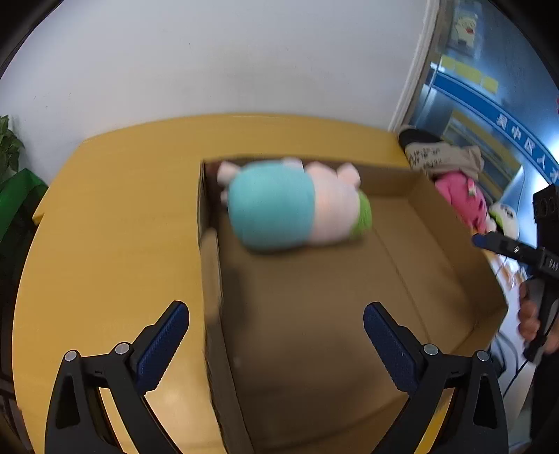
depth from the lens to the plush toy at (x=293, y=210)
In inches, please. roughly 9.3 in
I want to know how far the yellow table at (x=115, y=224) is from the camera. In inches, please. roughly 11.0 in
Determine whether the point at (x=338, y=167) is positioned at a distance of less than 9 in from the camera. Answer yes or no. no
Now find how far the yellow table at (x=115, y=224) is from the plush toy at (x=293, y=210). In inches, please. roughly 11.1 in
